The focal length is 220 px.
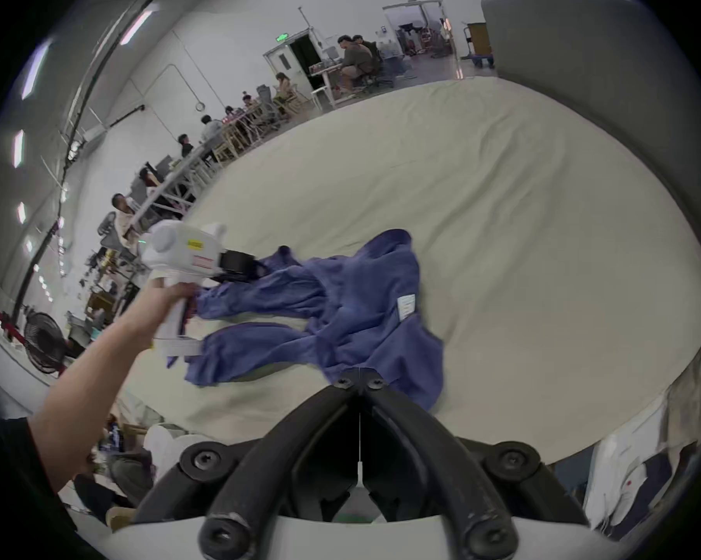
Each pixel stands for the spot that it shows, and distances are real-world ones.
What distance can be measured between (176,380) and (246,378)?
0.240 meters

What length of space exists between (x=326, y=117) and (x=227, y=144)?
380.0 centimetres

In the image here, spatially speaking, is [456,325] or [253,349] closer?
[456,325]

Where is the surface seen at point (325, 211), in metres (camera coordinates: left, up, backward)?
(0.052, 0.140, -0.438)

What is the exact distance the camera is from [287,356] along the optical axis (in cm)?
27.9

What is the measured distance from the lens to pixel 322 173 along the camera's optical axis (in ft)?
1.808

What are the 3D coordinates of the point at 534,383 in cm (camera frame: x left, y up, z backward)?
(-18.9, -11.0, -15.9)

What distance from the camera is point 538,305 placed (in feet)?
0.640

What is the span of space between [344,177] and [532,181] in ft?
1.333

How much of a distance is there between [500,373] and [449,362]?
0.059 metres

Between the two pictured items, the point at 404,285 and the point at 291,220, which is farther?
the point at 291,220

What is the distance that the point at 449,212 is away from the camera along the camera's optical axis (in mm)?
314

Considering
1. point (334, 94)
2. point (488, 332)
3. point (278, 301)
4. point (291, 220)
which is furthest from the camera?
point (334, 94)

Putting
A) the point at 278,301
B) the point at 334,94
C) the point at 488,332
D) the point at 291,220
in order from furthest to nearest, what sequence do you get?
1. the point at 334,94
2. the point at 291,220
3. the point at 278,301
4. the point at 488,332

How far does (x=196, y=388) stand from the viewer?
32.2cm

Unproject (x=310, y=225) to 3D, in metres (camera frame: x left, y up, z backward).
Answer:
(0.080, 0.109, -0.433)

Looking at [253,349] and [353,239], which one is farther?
[353,239]

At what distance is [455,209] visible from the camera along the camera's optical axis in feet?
1.029

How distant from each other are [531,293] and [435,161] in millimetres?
334

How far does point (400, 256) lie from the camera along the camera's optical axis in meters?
0.264

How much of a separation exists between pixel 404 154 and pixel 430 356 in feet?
1.466

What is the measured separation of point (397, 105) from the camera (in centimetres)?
69.8

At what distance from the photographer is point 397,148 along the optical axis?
0.483m
